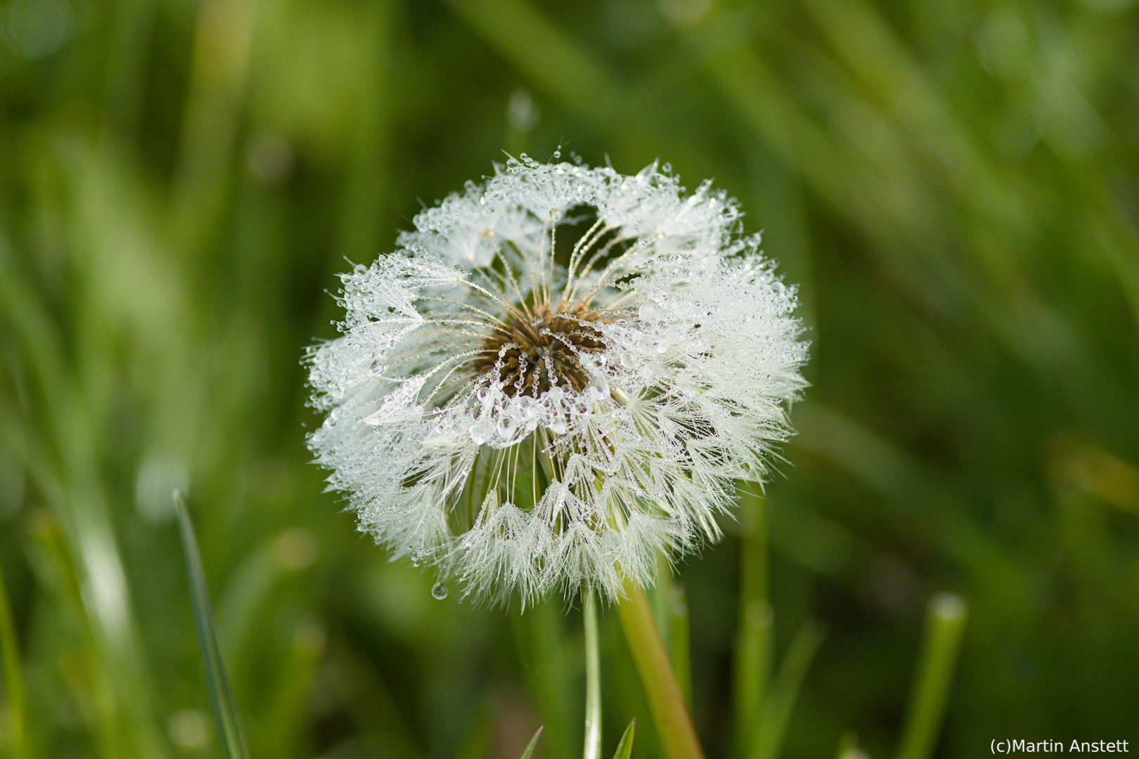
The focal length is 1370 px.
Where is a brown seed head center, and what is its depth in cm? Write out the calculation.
Position in the image: (540, 351)
Opposite edges: (474, 370), (599, 332)
Apparent size = sqrt((599 - 474)^2 + (370 - 332)^2) = 131 px
Actual size ≈ 1.2 cm
Distance = focal length * actual size / apparent size = 1370 * 1.2 / 131 = 12.5 cm
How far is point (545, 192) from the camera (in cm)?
12.4
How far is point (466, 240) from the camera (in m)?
0.133
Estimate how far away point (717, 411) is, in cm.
11.6
